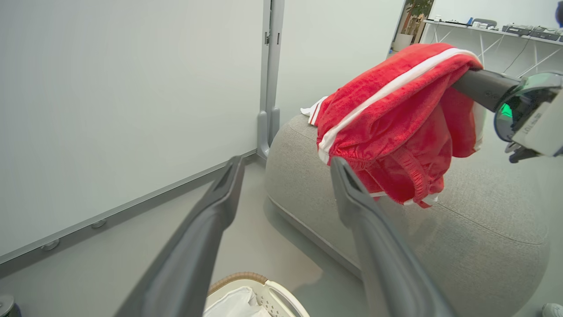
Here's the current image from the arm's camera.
* **camera range to the point at (253, 294):** 39 cm
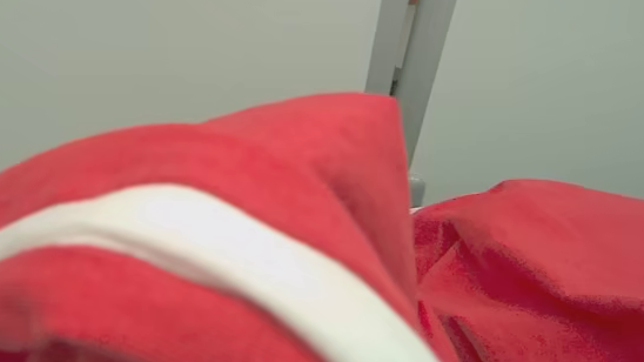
* **camera range to the point at (242, 41):** 61 cm
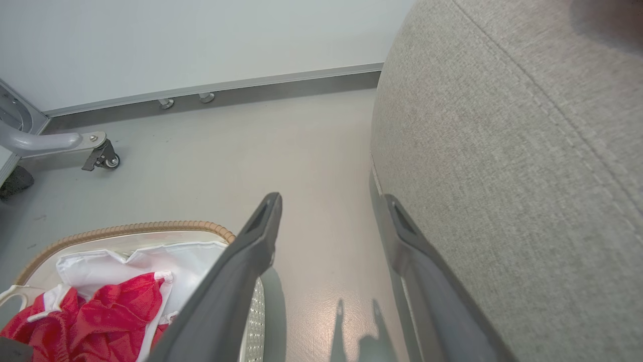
* **camera range to the point at (380, 109):** 28 cm
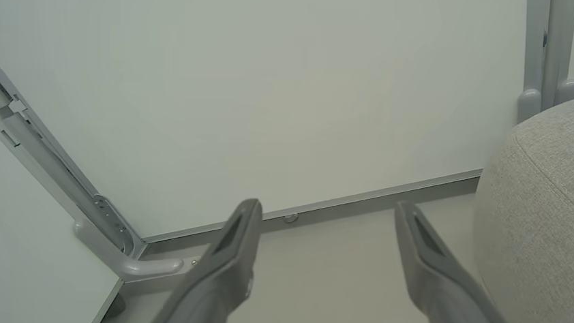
* **camera range to the point at (270, 120):** 68 cm
